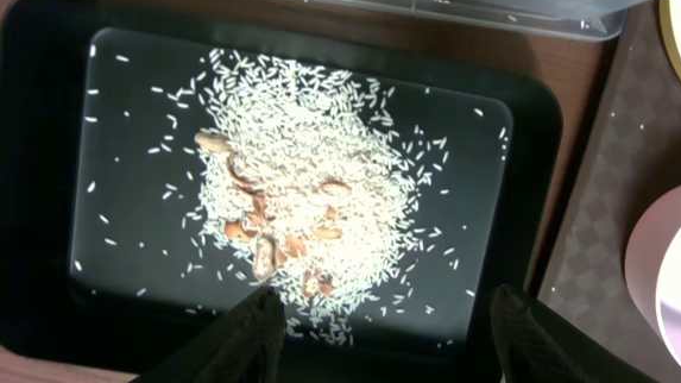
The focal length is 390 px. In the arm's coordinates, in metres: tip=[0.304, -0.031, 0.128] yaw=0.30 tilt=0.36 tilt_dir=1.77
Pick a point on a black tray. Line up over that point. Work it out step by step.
Black tray: pixel (60, 328)
Where the gripper would land: (373, 206)
Offset right in the image ≈ -0.176 m
Offset up in the image ≈ -0.070 m
Image right, in the arm's axes = (cos(yaw), sin(yaw)) = (cos(0.30), sin(0.30)) = (0.955, 0.296)
Image up, in the arm's axes = (-sin(yaw), cos(yaw)) = (-0.296, 0.955)
Move = offset right × image right + offset up × image up = -0.176 × (0.955, 0.296) + (-0.070) × (-0.296, 0.955) = (-0.147, -0.119) m
New position = tip + move = (0.304, -0.031) + (-0.147, -0.119) = (0.157, -0.150) m
Length of the move = √((-0.147)² + (-0.119)²) = 0.189 m
Lined up already (within 0.02 m)? 0.189 ≥ 0.02, so no
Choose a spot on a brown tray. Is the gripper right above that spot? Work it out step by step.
Brown tray: pixel (661, 145)
Where the gripper would land: (373, 206)
Offset right in the image ≈ 0.172 m
Offset up in the image ≈ 0.037 m
Image right, in the arm's axes = (cos(yaw), sin(yaw)) = (cos(0.30), sin(0.30)) = (0.955, 0.296)
Image up, in the arm's axes = (-sin(yaw), cos(yaw)) = (-0.296, 0.955)
Move = offset right × image right + offset up × image up = 0.172 × (0.955, 0.296) + 0.037 × (-0.296, 0.955) = (0.153, 0.086) m
New position = tip + move = (0.304, -0.031) + (0.153, 0.086) = (0.457, 0.055) m
Length of the move = √(0.153² + 0.086²) = 0.176 m
Lined up (within 0.02 m)? 0.176 ≥ 0.02, so no
